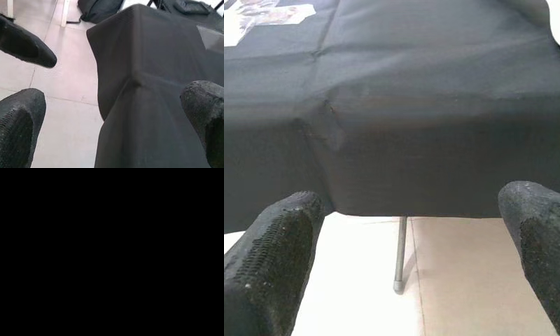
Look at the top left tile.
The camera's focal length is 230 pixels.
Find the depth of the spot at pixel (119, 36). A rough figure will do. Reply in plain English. The camera sees the spot at pixel (119, 36) at a depth of 0.37 meters.
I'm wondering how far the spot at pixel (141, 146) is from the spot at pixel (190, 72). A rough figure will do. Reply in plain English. The segment joining the spot at pixel (190, 72) and the spot at pixel (141, 146) has a length of 0.14 meters.
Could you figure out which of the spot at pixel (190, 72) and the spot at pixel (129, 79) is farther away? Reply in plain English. Of the spot at pixel (190, 72) and the spot at pixel (129, 79), the camera is farther from the spot at pixel (190, 72).
